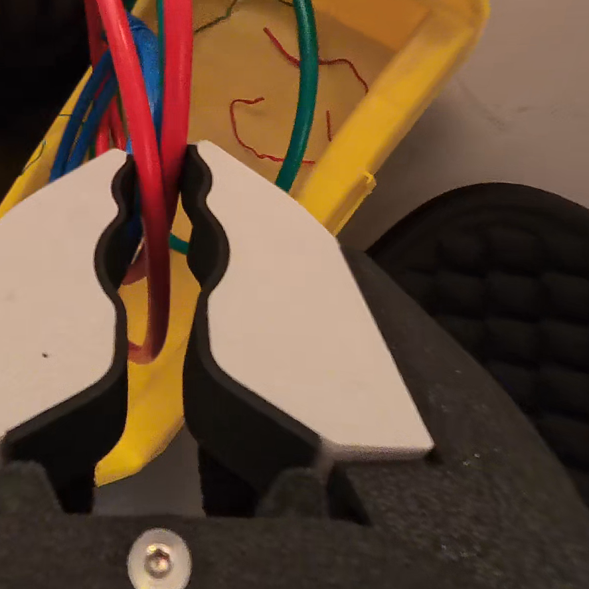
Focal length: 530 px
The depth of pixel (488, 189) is 22 centimetres.
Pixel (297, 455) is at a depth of 7 centimetres.
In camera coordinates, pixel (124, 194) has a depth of 11 centimetres.
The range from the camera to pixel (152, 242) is 13 centimetres.
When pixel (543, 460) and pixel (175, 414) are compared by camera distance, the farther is pixel (175, 414).
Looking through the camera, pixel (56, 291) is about 8 centimetres away.
